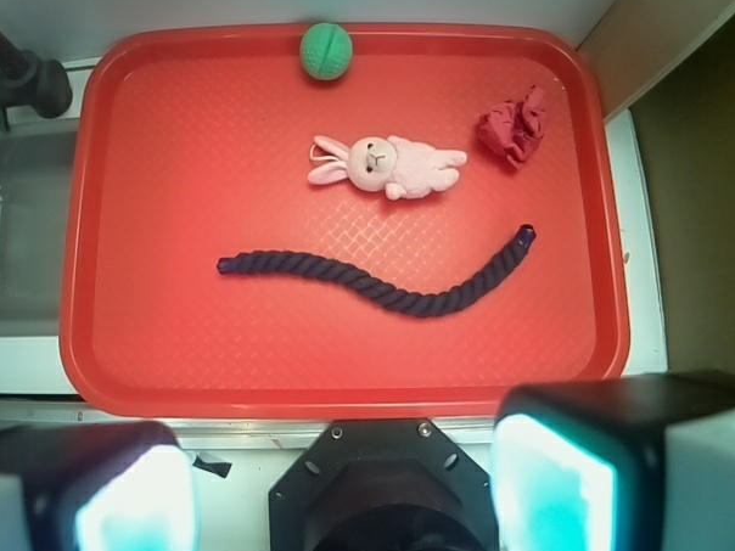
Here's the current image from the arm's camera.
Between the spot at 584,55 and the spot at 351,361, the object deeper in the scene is the spot at 584,55.
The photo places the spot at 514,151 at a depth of thirty-one centimetres.
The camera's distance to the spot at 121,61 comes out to twenty-nine centimetres.
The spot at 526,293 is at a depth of thirty-one centimetres.
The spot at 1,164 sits twenty-nine centimetres from the camera.
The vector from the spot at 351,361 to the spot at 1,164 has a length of thirty-three centimetres.
